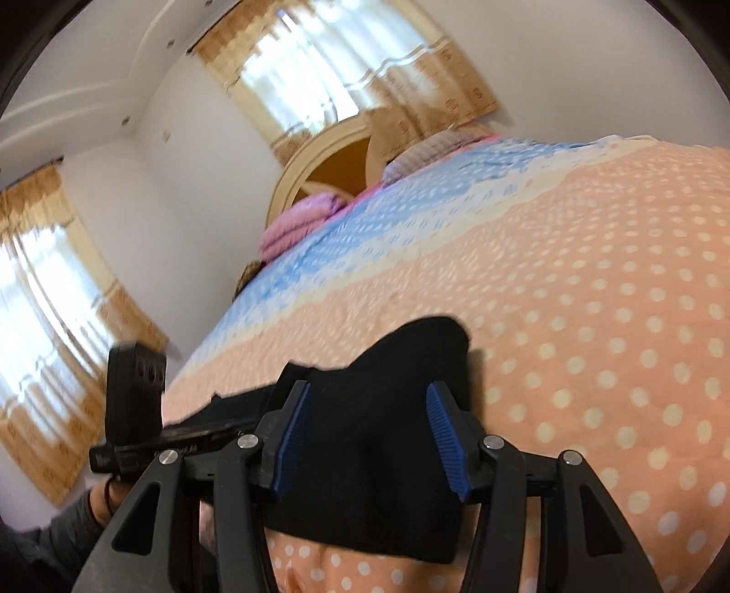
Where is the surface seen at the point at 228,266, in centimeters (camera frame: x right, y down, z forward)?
(-131.6, -45.6, 240.8)

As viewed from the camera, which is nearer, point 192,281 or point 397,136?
point 397,136

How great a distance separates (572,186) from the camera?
249 mm

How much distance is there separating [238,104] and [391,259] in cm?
208.2

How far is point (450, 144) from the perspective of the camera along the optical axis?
4.240ft

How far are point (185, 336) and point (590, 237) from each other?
2.306 metres

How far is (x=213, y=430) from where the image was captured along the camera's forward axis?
0.171m

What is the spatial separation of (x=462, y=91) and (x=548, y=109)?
618 millimetres

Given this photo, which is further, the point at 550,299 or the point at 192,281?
the point at 192,281

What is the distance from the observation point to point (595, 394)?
9.1 centimetres

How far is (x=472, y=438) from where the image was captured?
7.8 centimetres

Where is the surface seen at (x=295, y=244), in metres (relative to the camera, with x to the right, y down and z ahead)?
(-0.430, -0.424, 1.620)

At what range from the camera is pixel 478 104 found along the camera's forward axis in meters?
1.316

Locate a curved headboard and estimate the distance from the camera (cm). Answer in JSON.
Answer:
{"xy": [320, 160], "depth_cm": 172.5}

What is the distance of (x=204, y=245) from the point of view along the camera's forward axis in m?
2.262

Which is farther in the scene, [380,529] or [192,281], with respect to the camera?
[192,281]

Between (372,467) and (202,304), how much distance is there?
2.373 m

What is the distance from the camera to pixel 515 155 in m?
0.564
